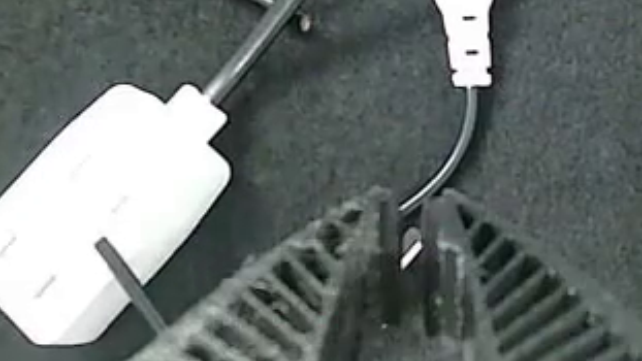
[request] Is the breadth of the white plug at pixel <133, 174> smaller than 0.06 m?
[reply] Yep
[request] Report the depth value at the white plug at pixel <133, 174>. (in meters) Leave out the unit.
[reply] 0.184
